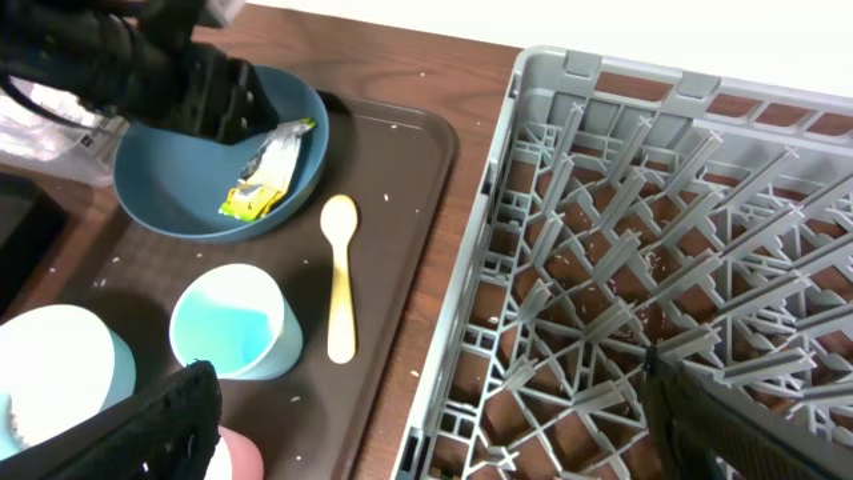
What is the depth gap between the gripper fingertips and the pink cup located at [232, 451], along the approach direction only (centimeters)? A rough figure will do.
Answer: 11 centimeters
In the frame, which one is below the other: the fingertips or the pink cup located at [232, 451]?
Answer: The pink cup located at [232, 451]
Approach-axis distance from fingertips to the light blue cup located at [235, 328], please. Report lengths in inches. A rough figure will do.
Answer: 8 inches
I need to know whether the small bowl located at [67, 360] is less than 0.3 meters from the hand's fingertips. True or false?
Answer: False
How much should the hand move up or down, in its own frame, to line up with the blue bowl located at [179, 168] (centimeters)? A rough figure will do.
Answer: 5 centimeters down
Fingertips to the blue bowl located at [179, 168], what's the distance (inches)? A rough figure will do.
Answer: 17 inches
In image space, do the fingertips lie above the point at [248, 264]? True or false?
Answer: False
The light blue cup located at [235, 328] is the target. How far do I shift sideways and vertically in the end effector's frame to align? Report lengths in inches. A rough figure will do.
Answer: 6 inches left, 5 inches down
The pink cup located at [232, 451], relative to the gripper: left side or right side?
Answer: Left
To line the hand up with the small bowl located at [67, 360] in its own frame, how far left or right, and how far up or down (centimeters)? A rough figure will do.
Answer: 29 centimeters left, 16 centimeters down
